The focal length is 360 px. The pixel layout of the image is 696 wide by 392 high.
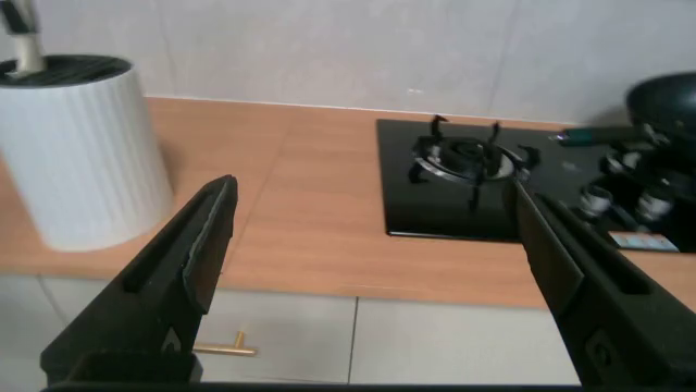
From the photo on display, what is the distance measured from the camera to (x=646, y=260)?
47.5 cm

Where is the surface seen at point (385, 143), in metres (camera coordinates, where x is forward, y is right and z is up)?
(0.694, 0.077, 0.100)

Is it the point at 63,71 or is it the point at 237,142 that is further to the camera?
the point at 237,142

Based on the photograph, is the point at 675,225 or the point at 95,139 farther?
the point at 675,225

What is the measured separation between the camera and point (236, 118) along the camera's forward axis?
2.461 ft

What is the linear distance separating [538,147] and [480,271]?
41.9 centimetres

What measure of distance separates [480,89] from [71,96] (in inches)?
33.40

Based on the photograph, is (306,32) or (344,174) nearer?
(344,174)

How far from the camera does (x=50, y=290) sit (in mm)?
466

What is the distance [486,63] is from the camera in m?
0.870

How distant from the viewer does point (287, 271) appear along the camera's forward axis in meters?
0.421

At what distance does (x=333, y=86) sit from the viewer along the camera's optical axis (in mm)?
906

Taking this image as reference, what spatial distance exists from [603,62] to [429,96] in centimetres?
42.9

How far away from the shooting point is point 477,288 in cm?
42.7

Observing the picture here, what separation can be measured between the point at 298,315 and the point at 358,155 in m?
0.304

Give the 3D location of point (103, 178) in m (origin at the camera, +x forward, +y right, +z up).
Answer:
(0.403, -0.276, 0.019)

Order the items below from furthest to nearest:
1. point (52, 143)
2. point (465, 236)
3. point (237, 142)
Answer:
point (237, 142), point (465, 236), point (52, 143)

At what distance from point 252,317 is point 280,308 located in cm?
4.5

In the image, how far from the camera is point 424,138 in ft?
2.342

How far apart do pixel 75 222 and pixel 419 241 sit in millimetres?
422

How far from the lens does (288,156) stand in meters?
0.636

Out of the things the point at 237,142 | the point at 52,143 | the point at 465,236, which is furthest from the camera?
the point at 237,142

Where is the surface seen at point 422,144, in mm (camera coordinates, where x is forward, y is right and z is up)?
(694, 149, 98)
